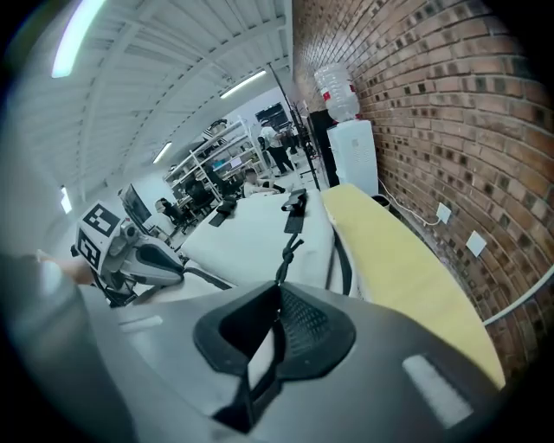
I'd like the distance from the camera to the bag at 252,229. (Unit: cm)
19.6 cm
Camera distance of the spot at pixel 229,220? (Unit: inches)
9.0 in
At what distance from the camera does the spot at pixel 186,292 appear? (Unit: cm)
16.3 cm
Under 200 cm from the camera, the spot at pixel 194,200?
No
